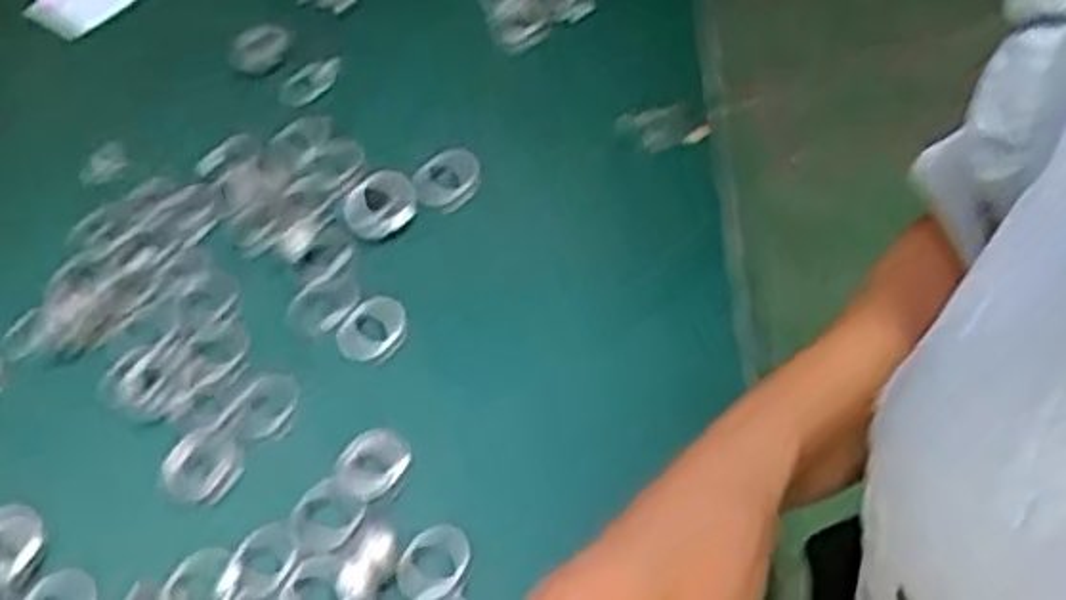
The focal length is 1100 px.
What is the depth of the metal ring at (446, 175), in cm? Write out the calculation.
Edges: (411, 179), (480, 179)
True span: about 3.4 cm
Apparent span = 480 - 411 = 69 px
Depth = focal length * true span / apparent span = 1100 * 3.4 / 69 = 54.2 cm
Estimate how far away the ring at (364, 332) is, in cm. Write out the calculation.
Edges: (336, 331), (406, 331)
True span: about 3.2 cm
Apparent span = 406 - 336 = 70 px
Depth = focal length * true span / apparent span = 1100 * 3.2 / 70 = 50.3 cm
